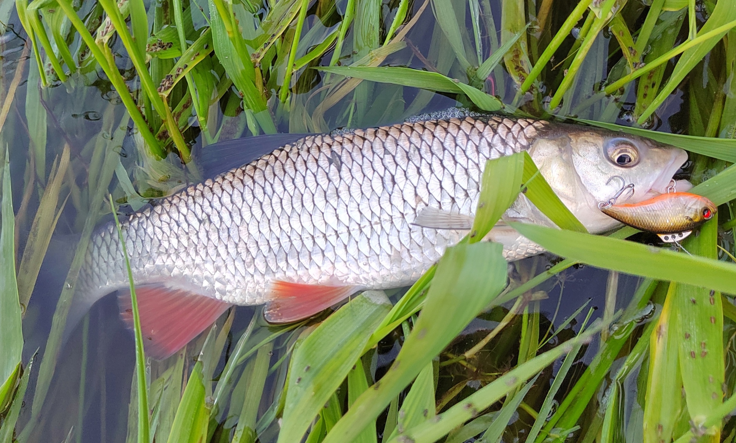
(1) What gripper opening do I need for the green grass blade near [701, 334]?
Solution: 1.9 centimeters
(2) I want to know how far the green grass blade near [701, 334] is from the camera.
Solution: 22.7 centimeters
